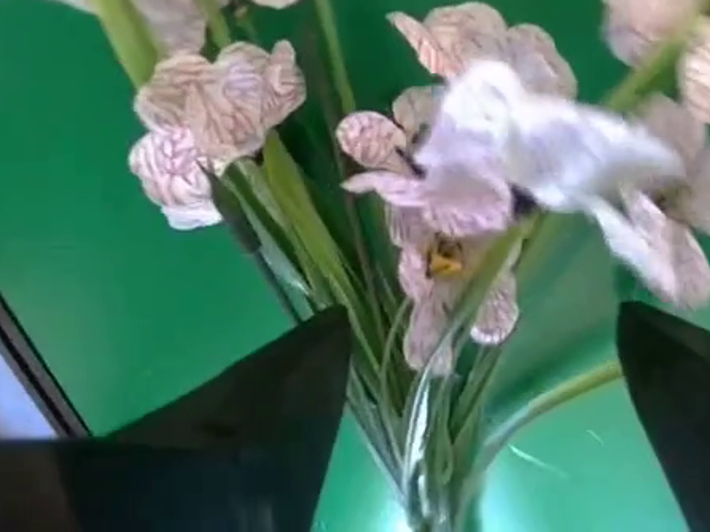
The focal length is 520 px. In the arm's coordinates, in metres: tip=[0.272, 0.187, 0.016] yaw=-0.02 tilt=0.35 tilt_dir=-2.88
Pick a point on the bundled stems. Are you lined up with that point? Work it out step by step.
Bundled stems: at (440, 421)
Going straight down, the gripper lands at: (481, 331)
Offset right in the image ≈ -0.008 m
Offset up in the image ≈ -0.026 m
Image right, in the arm's axes = (cos(yaw), sin(yaw)) = (cos(-0.02), sin(-0.02)) = (1.000, -0.020)
Image up, in the arm's axes = (-sin(yaw), cos(yaw)) = (0.020, 1.000)
Move = offset right · image right + offset up · image up = -0.008 · (1.000, -0.020) + (-0.026) · (0.020, 1.000) = (-0.009, -0.026) m
Goal = tip + move = (0.272, 0.187) + (-0.009, -0.026) = (0.263, 0.161) m
Distance to move = √((-0.009)² + (-0.026)²) = 0.028 m
Lined up (within 0.02 m)? 0.028 ≥ 0.02, so no
